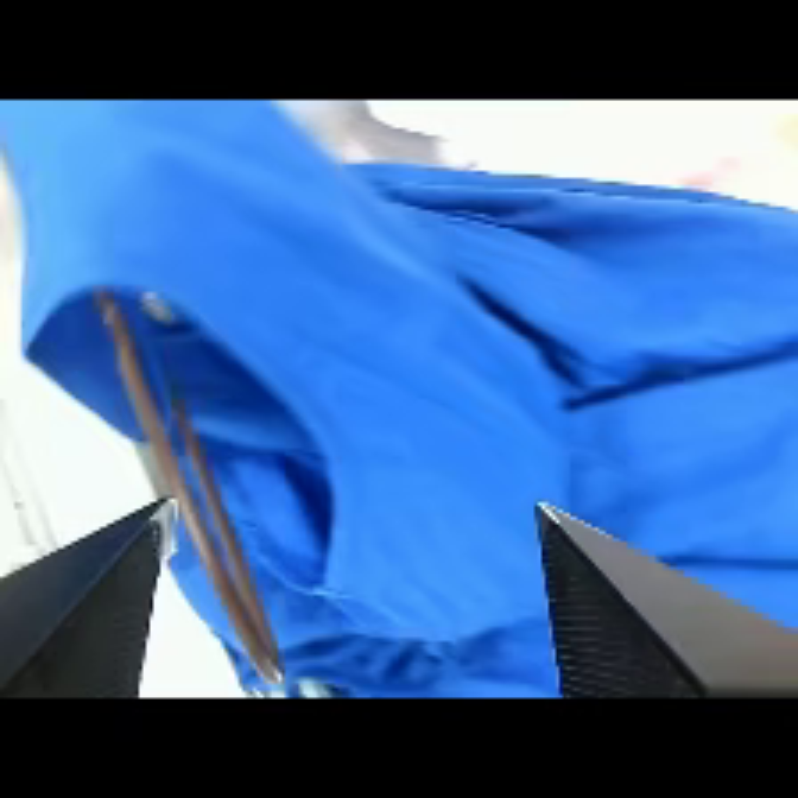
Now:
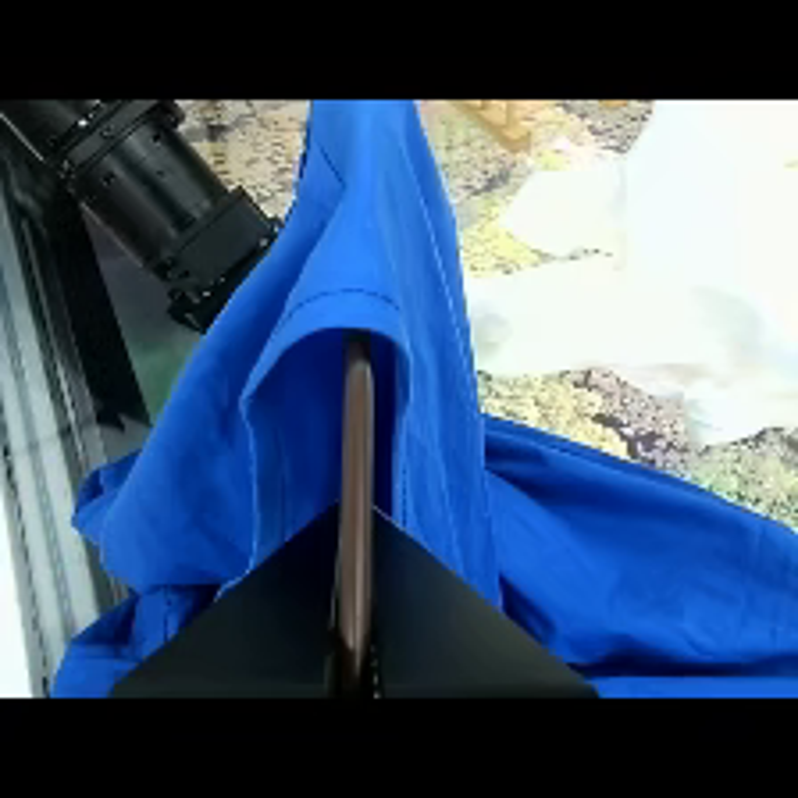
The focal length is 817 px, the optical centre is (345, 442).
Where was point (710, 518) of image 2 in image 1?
[729, 221]
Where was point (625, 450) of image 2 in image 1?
[648, 173]
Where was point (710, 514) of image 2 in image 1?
[729, 218]
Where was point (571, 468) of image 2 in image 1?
[588, 206]
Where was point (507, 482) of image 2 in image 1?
[530, 235]
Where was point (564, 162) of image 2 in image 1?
out of view
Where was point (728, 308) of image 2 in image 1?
out of view
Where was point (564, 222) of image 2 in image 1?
out of view
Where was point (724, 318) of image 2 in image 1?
out of view
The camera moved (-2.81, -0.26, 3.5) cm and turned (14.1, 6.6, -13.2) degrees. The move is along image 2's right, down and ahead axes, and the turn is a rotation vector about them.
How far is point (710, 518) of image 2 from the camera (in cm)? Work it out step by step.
Match in image 1: (729, 221)
Lens distortion: small
Corrected for the turn = (729, 221) rotated by (-14.1, -6.6, 13.2) degrees = (628, 507)
Disparity in x = 628 - 710 = -82 px
Pixels from centre = 628 - 345 = 283 px
Depth = (focal length * move right - pixels from centre * move ahead) / disparity = (817 * (-2.81) - 283 * 3.5) / (-82) = (-2295.77 - 990.5) / (-82) = -3286.27 / (-82) = 40.1 cm
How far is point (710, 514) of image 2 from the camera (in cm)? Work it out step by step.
Match in image 1: (729, 218)
Lens distortion: small
Corrected for the turn = (729, 218) rotated by (-14.1, -6.6, 13.2) degrees = (628, 504)
Disparity in x = 628 - 710 = -82 px
Pixels from centre = 628 - 345 = 283 px
Depth = (focal length * move right - pixels from centre * move ahead) / disparity = (817 * (-2.81) - 283 * 3.5) / (-82) = (-2295.77 - 990.5) / (-82) = -3286.27 / (-82) = 40.1 cm
